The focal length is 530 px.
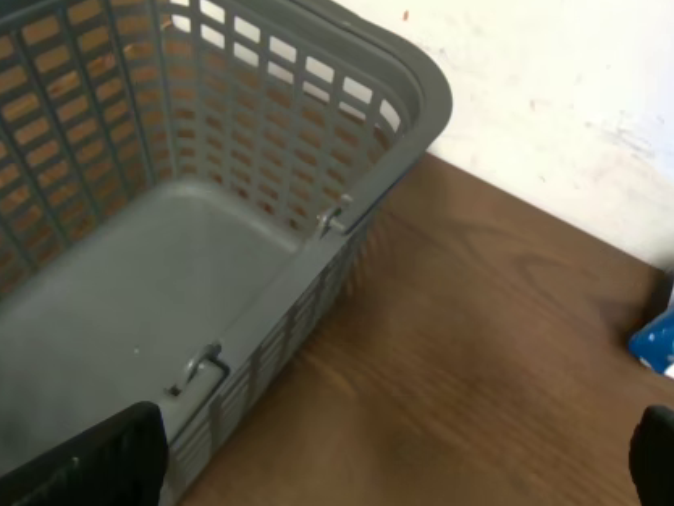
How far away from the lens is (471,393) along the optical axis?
0.520m

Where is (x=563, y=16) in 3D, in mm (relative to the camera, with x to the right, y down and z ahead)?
(231, -241, 508)

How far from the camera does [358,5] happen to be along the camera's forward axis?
0.627 m

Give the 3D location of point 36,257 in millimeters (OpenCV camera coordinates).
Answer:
(-265, 4, 498)

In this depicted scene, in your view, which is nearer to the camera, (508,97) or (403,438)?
(403,438)

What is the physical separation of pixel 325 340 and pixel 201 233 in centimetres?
17.3

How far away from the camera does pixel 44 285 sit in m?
0.512

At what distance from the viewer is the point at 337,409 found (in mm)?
498

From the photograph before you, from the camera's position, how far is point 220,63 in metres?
0.479

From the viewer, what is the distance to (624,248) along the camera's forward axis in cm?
65.3

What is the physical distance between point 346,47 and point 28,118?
25.0cm

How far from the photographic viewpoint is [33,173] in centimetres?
45.4

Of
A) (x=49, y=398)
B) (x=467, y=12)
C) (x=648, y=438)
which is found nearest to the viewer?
(x=648, y=438)

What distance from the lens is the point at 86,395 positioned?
468 mm

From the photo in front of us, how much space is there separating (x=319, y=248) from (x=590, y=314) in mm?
451

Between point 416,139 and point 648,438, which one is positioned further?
point 416,139

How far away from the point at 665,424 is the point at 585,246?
63.2 centimetres

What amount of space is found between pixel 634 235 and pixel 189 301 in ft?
1.759

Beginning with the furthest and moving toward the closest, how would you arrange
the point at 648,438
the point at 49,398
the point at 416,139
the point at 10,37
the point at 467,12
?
1. the point at 467,12
2. the point at 49,398
3. the point at 10,37
4. the point at 416,139
5. the point at 648,438

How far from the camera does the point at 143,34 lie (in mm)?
465

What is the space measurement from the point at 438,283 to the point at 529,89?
0.246m

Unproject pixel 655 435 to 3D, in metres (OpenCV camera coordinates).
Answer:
(0.053, 0.031, 0.083)

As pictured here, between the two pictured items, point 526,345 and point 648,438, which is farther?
point 526,345
